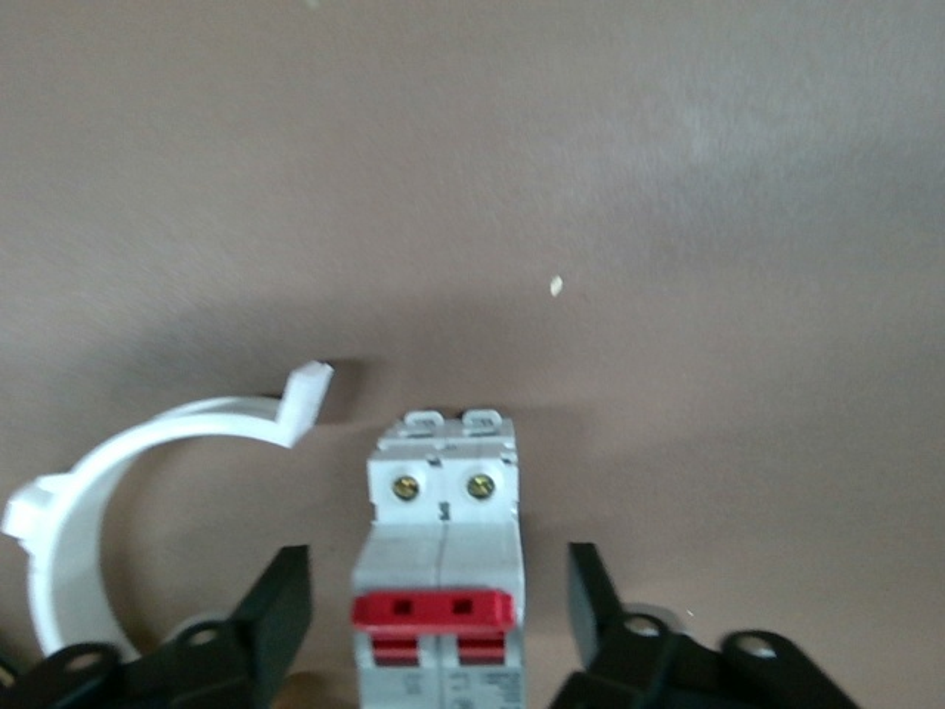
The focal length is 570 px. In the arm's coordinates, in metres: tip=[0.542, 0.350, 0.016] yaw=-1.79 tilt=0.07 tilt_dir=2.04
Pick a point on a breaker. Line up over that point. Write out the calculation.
Breaker: at (440, 517)
Going straight down, the gripper lands at: (438, 564)
Offset right in the picture ≈ 0.004 m
Offset up in the picture ≈ 0.025 m
Picture right, in the arm's axes = (cos(yaw), sin(yaw)) = (cos(-1.79), sin(-1.79)) = (-0.217, -0.976)
Picture up, in the arm's axes = (-sin(yaw), cos(yaw)) = (0.976, -0.217)
Move = offset right × picture right + offset up × picture up = 0.004 × (-0.217, -0.976) + 0.025 × (0.976, -0.217) = (0.024, -0.009) m
Goal = tip + move = (0.542, 0.350) + (0.024, -0.009) = (0.566, 0.341) m
Distance to move = √(0.024² + (-0.009)²) = 0.026 m
Lined up already (within 0.02 m)? 0.026 ≥ 0.02, so no
